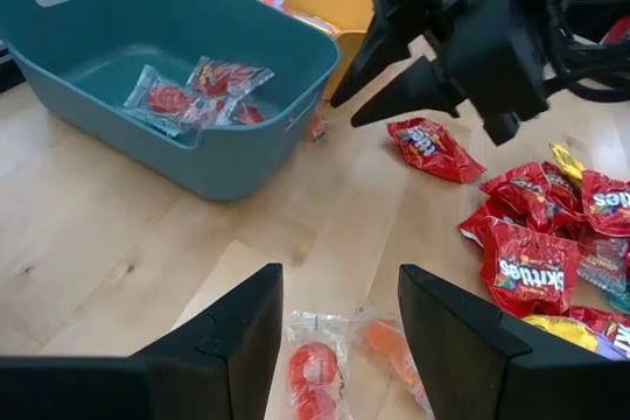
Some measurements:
In the camera's view, would moving the gripper a little to the right bring it sideways nearer to the red packet at (435, 155)?
1) yes
2) no
1

From the viewpoint of someone facing the lens, which side is the yellow packet at (571, 165) on when compared to the red packet at (435, 155), right or left?
1) left
2) right
1

